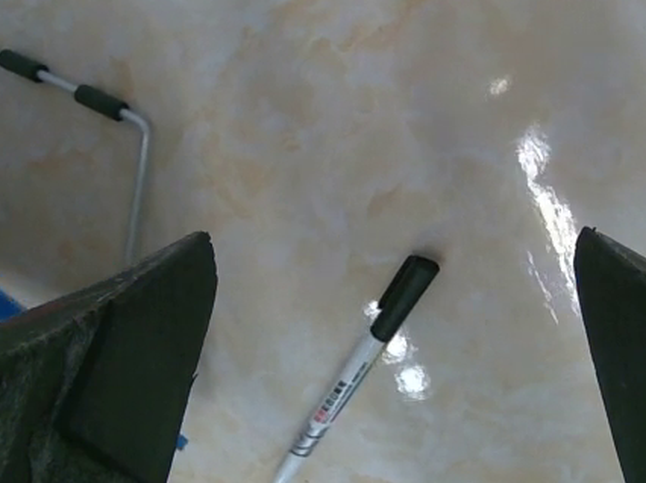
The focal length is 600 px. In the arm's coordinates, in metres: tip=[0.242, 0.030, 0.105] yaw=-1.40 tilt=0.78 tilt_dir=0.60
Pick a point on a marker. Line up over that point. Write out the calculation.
Marker: at (341, 386)
Going straight down, the gripper lands at: (489, 175)
Gap right in the image ≈ -0.066 m
Gap up in the image ≈ -0.106 m
Image right, in the arm's axes = (cos(yaw), sin(yaw)) = (cos(-1.40), sin(-1.40)) = (0.170, -0.985)
Image up, in the arm's axes = (-sin(yaw), cos(yaw)) = (0.985, 0.170)
Move = gap right * image right + gap up * image up = -0.066 * (0.170, -0.985) + (-0.106) * (0.985, 0.170) = (-0.116, 0.047) m
New position = tip + move = (0.242, 0.030) + (-0.116, 0.047) = (0.126, 0.077) m
Distance to move = sqrt((-0.116)^2 + 0.047^2) = 0.125 m
Lined up already (within 0.02 m)? 0.125 >= 0.02, so no
